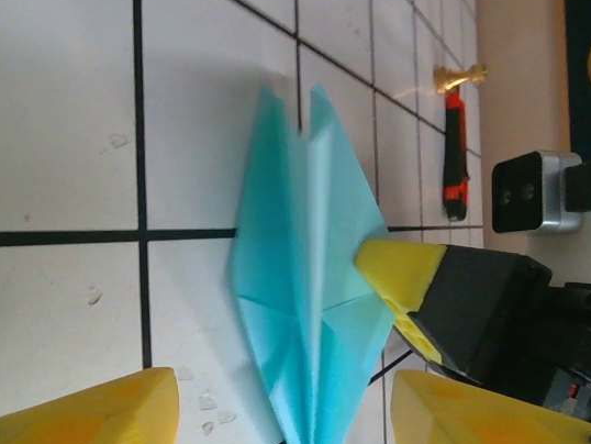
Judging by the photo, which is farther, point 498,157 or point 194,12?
point 498,157

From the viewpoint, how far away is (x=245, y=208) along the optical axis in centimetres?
18.5

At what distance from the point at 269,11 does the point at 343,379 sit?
0.589 feet

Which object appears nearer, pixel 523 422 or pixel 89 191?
pixel 523 422

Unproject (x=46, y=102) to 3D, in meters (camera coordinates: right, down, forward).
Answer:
(-0.068, -0.032, 0.115)

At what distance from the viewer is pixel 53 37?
0.118m

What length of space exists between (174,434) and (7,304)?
55 millimetres

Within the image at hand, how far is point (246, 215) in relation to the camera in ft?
0.607

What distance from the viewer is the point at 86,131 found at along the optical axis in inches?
4.92

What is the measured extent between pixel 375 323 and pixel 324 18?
174 mm

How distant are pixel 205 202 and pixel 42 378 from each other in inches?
3.17

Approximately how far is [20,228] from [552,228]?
227mm

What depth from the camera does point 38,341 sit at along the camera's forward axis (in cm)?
11.0

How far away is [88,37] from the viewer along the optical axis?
12.7cm

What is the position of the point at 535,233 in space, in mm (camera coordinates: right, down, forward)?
(124, 6, 229)

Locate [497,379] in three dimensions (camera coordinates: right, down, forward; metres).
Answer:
(0.089, 0.070, 0.194)

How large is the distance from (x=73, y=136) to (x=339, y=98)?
7.01 inches

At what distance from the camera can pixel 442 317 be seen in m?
0.193

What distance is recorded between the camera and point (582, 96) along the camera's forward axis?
63.5 cm

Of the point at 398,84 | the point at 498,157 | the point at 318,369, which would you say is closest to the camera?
the point at 318,369

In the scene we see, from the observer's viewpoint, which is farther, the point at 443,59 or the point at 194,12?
the point at 443,59

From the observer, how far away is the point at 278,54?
21.2 cm

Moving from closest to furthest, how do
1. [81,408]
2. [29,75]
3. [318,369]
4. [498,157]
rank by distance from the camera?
[81,408] → [29,75] → [318,369] → [498,157]
